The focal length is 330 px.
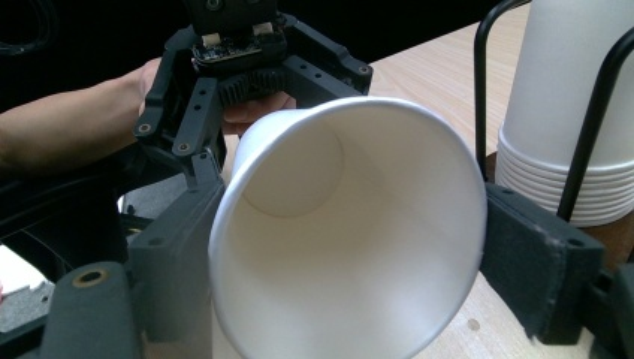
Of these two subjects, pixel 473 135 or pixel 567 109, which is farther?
pixel 473 135

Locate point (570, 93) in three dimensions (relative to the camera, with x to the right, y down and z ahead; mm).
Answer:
(120, -40, 152)

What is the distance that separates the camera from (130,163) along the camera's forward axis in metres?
0.375

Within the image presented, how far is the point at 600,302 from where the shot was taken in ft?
0.193

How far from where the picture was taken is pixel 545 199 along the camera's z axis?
0.187 meters

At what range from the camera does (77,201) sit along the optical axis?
0.350 meters

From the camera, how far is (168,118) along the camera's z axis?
144 mm

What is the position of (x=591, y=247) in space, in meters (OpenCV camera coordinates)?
(0.051, 0.013, 0.060)

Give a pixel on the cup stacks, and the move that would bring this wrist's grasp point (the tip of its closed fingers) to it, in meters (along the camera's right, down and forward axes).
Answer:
(568, 112), offset (0.114, -0.039, 0.045)

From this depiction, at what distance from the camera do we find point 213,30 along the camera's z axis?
6.64 inches

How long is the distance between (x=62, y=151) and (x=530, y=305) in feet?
1.293

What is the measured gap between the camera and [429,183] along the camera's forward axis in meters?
0.091

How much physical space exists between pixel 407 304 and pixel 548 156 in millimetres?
136

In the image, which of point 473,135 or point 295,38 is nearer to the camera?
point 295,38

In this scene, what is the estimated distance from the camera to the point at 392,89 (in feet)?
1.362

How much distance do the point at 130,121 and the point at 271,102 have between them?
19.0cm

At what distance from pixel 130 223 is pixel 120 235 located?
99.9 cm
